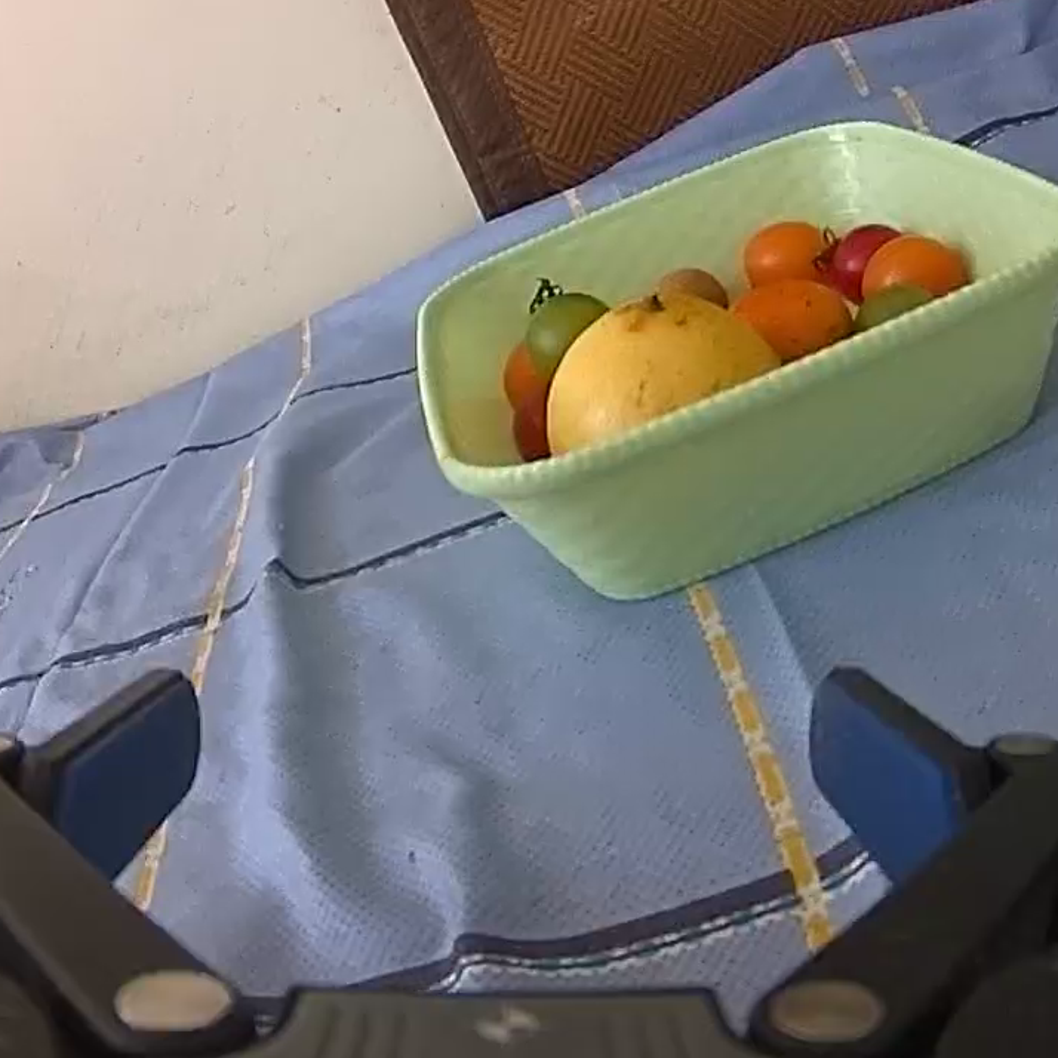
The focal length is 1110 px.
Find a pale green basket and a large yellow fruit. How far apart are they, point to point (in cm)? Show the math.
Pale green basket: pixel (808, 445), depth ≈ 24.3 cm
Large yellow fruit: pixel (652, 359), depth ≈ 25.9 cm
Offset across the image ≈ 3.9 cm
Depth offset = 25.9 - 24.3 = 1.6 cm
Distance = sqrt(offset across the image^2 + depth offset^2) = sqrt(3.9^2 + 1.6^2) = 4.2 cm
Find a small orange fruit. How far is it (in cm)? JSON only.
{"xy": [907, 271], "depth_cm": 30.2}
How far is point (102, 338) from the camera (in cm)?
59.8
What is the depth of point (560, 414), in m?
0.274
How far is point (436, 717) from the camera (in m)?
0.263
